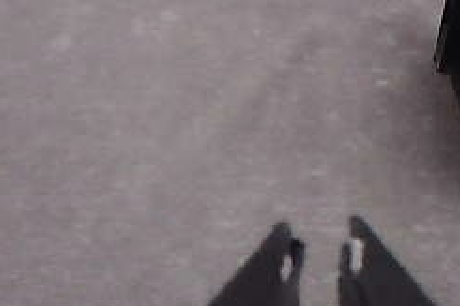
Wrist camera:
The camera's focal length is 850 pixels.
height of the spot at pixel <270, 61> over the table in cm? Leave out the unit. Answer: 0.0
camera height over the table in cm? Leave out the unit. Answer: 21.2
